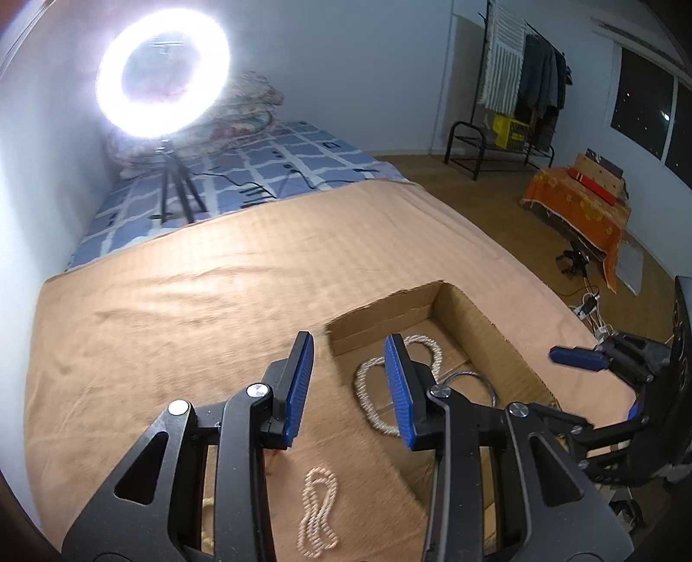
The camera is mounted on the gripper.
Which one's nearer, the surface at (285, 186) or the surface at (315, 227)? The surface at (315, 227)
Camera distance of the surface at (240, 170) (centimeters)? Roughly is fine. 75 cm
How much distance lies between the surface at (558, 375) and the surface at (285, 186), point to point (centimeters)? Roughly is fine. 70 cm
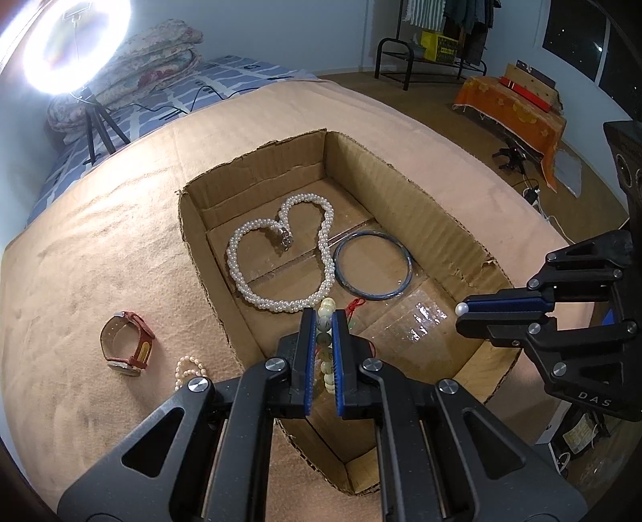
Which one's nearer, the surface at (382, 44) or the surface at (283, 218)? The surface at (283, 218)
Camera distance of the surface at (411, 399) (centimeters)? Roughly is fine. 6 cm
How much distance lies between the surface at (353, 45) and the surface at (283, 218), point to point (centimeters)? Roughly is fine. 212 cm
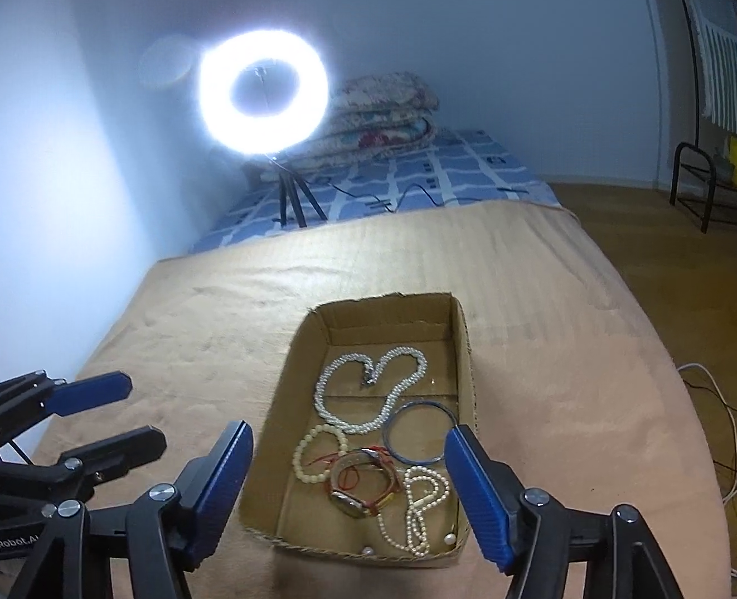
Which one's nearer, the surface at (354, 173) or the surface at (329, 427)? The surface at (329, 427)
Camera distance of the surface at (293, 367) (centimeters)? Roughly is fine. 33 cm
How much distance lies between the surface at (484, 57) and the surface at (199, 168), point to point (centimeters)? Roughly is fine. 136 cm
